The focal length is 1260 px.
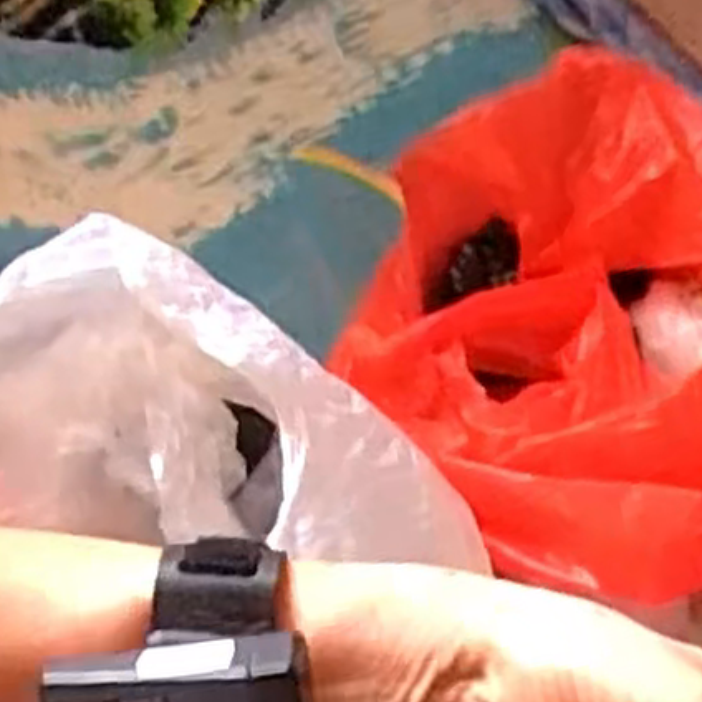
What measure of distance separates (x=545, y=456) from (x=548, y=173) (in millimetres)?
202

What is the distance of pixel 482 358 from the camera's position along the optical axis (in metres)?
0.694

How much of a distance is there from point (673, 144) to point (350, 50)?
0.277 metres

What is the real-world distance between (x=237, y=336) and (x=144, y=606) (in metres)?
0.158

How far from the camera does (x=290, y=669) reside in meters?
0.301

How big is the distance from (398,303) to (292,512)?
12.34 inches

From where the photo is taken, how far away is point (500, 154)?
740 millimetres

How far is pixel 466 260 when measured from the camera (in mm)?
752

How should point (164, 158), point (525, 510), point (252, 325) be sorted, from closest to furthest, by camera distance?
1. point (252, 325)
2. point (525, 510)
3. point (164, 158)

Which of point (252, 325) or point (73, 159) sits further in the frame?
point (73, 159)

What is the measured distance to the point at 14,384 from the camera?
0.605 metres

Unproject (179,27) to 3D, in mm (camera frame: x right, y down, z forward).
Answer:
(-119, -221, 888)

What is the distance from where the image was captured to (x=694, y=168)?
2.219ft

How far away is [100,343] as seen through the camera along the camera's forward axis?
607mm

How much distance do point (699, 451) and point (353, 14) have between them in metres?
0.435

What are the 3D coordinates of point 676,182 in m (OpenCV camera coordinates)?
(0.169, -0.086, 0.681)

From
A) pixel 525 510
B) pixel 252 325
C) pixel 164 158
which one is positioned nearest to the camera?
pixel 252 325

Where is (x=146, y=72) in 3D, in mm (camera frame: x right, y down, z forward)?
(-139, -187, 867)

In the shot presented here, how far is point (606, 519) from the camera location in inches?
22.65

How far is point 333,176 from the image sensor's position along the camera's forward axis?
0.825 metres

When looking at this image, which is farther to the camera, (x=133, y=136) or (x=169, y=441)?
(x=133, y=136)

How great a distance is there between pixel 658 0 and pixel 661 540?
38.4 centimetres
